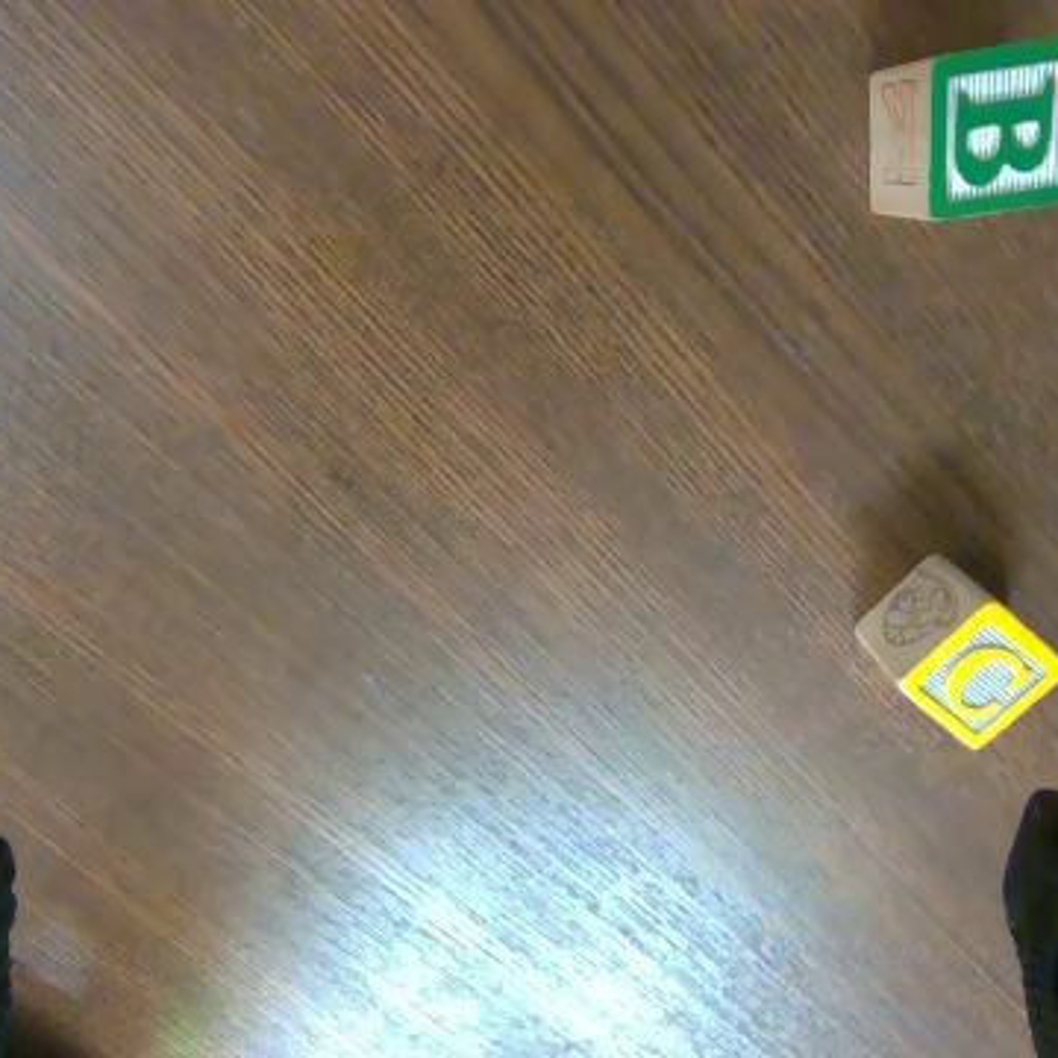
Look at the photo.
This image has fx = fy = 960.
- The yellow-faced block at (991, 671) or the cube at (980, 113): which one is nearer the camera?
- The cube
- What would you say the width of the yellow-faced block at (991, 671) is? Spell it out.
- Three centimetres
